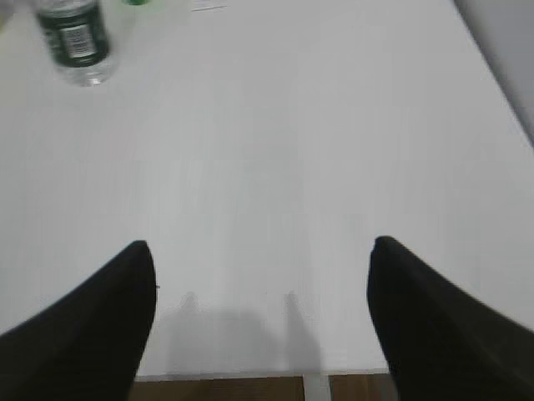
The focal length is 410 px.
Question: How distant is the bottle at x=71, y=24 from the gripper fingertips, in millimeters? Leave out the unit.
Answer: 365

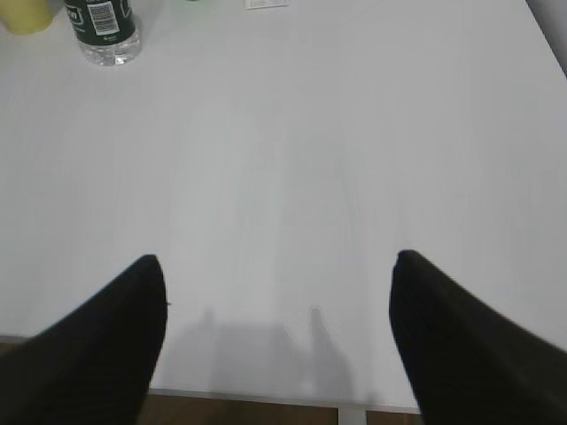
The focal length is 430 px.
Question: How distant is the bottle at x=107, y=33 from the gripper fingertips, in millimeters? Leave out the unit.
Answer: 361

